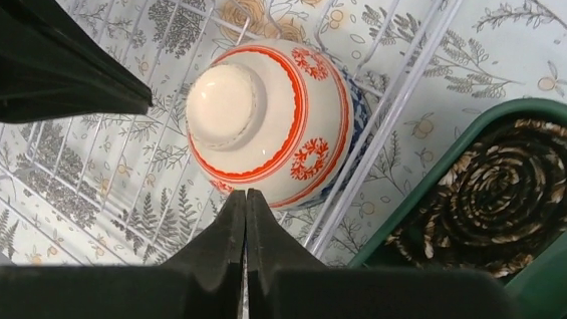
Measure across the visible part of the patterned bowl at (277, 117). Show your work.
True size: about 9.8 cm
Edges: (196, 81), (344, 162)
Size in pixels = sqrt((344 - 196)^2 + (162 - 81)^2) = 169 px
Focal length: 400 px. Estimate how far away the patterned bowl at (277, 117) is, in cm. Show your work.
Depth = focal length * true size / size in pixels = 400 * 9.8 / 169 = 23.2 cm
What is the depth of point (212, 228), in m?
0.101
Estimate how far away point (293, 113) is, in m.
0.212
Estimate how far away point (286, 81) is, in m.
0.215
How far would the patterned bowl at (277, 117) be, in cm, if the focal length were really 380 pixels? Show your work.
Depth = focal length * true size / size in pixels = 380 * 9.8 / 169 = 22.0 cm
